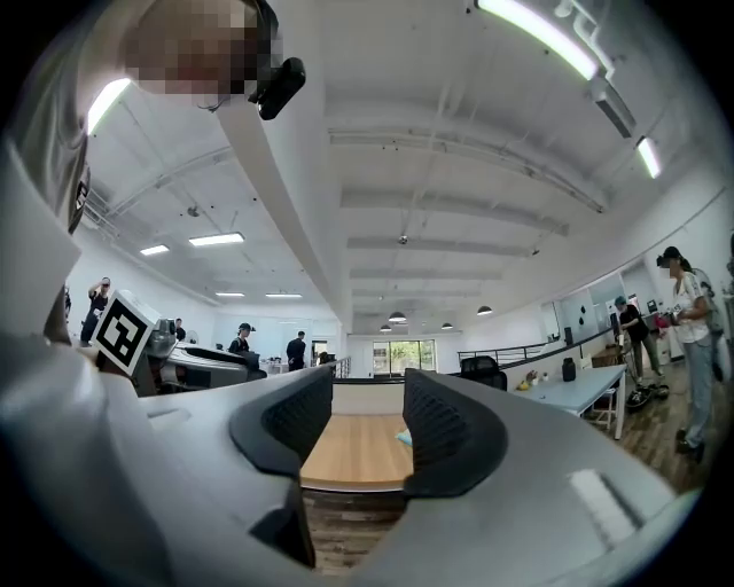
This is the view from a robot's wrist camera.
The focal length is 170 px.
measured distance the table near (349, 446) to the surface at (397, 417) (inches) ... 20.6
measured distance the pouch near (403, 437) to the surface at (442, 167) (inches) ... 121.4
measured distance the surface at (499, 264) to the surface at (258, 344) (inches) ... 332.0
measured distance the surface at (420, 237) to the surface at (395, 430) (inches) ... 151.9
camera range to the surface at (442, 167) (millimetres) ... 2146
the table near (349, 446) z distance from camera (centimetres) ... 69.3
